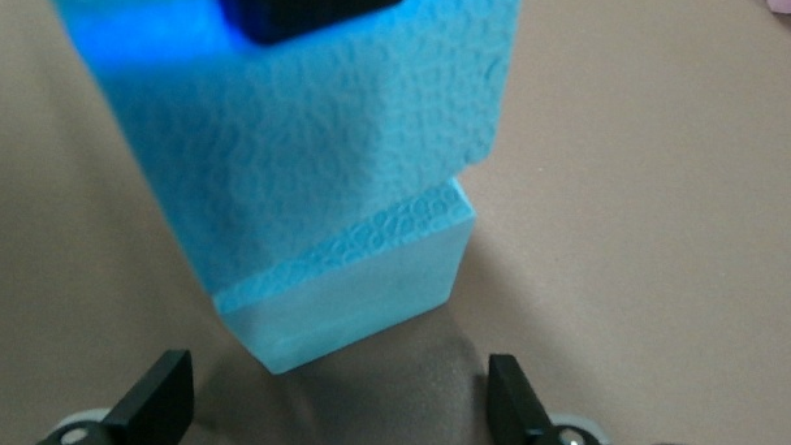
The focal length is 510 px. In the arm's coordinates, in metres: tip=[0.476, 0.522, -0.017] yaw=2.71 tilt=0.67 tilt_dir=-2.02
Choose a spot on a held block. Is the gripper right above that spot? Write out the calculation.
Held block: pixel (349, 89)
Where the gripper would land: (344, 364)
Gap right in the image ≈ 0.005 m
Gap up in the image ≈ 0.016 m
Image right, in the arm's axes = (cos(yaw), sin(yaw)) = (cos(2.71), sin(2.71)) = (-0.908, 0.418)
Image up, in the arm's axes = (-sin(yaw), cos(yaw)) = (-0.418, -0.908)
Move = gap right * image right + gap up * image up = 0.005 * (-0.908, 0.418) + 0.016 * (-0.418, -0.908) = (-0.011, -0.012) m
New position = tip + move = (0.476, 0.522) + (-0.011, -0.012) = (0.465, 0.510) m
Length of the move = sqrt((-0.011)^2 + (-0.012)^2) = 0.016 m
Lined up (within 0.02 m)? 0.016 < 0.02, so yes
